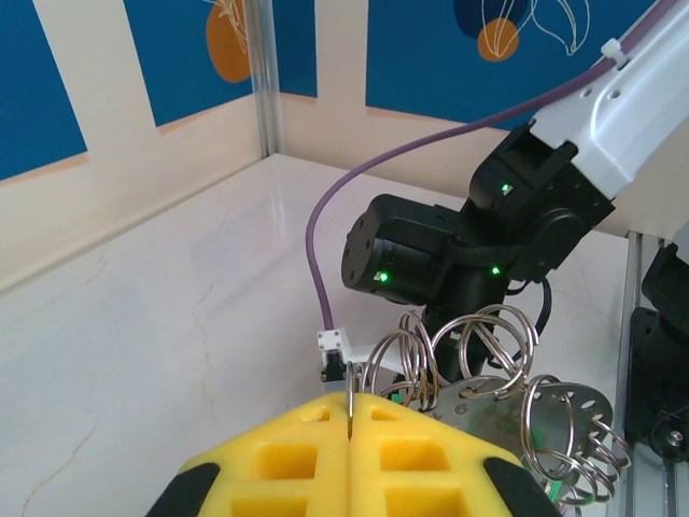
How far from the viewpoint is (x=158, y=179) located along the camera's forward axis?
75.8cm

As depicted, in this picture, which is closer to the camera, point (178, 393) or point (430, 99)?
point (178, 393)

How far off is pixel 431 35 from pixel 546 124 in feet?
1.670

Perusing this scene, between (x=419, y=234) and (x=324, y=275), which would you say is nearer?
(x=419, y=234)

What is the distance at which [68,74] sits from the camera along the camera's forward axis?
57.8 cm

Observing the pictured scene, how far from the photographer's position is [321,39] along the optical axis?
0.796m

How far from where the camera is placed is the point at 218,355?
0.471m

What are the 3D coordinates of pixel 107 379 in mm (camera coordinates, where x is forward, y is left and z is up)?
(443, 251, -128)

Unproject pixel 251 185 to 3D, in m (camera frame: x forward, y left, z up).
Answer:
(0.817, 0.181, 0.139)

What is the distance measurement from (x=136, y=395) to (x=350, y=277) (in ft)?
0.923

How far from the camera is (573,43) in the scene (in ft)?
1.953

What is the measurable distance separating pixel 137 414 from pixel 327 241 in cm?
35.1

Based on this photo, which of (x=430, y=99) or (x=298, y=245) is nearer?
(x=298, y=245)

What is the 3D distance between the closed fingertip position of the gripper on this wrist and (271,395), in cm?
35.8

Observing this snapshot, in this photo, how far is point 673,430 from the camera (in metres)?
0.380

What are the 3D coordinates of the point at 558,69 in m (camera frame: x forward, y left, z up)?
(0.621, -0.316, 0.279)

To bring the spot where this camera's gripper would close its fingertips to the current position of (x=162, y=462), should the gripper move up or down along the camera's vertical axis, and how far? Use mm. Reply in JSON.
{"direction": "down", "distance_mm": 146}

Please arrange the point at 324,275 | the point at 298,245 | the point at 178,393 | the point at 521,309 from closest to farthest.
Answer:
the point at 178,393, the point at 521,309, the point at 324,275, the point at 298,245

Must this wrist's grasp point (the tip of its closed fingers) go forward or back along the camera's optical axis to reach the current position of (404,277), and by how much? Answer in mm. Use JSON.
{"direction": "forward", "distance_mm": 185}

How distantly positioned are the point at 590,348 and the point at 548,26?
45.3cm

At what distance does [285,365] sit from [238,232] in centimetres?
29.3

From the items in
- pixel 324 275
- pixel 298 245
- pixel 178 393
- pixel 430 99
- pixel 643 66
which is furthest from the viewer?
pixel 430 99

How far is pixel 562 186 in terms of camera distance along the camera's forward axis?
249 mm

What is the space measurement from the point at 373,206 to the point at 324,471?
0.235 meters

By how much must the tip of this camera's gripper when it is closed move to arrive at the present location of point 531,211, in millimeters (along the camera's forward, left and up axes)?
(164, -112, 63)

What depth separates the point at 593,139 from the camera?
0.239 meters

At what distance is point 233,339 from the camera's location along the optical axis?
49.0 cm
